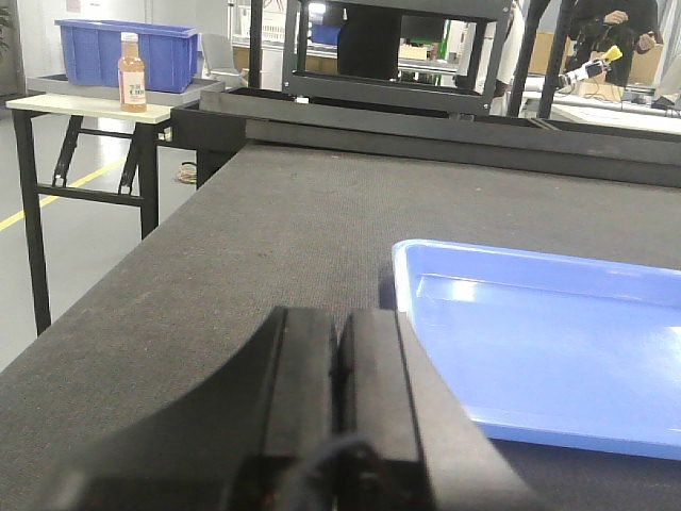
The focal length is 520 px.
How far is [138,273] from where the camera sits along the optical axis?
47.7 centimetres

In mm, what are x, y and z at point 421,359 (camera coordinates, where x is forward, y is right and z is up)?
(96, 17, -23)

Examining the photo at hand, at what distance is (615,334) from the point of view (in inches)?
17.84

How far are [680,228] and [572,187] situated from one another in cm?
20.0

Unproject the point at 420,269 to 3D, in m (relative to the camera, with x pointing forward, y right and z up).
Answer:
(0.519, 0.092, -0.037)

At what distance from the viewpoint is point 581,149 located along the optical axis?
3.404 feet

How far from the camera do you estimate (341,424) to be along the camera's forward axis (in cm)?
8.1

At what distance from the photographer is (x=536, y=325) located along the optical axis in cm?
45.6

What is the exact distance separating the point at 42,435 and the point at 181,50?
124.1 cm

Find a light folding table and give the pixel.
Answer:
[85, 108]

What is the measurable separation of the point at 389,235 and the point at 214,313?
0.27 meters

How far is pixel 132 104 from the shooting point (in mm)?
1259

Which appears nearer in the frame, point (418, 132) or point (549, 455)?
point (549, 455)

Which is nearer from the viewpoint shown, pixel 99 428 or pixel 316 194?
pixel 99 428

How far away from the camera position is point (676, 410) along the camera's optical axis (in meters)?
0.36

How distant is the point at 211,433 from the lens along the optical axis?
6.9 cm

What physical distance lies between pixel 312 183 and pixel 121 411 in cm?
55.3

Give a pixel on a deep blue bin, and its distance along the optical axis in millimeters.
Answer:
(161, 54), 1391 millimeters

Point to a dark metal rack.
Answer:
(394, 85)

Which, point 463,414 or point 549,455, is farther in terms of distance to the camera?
point 549,455
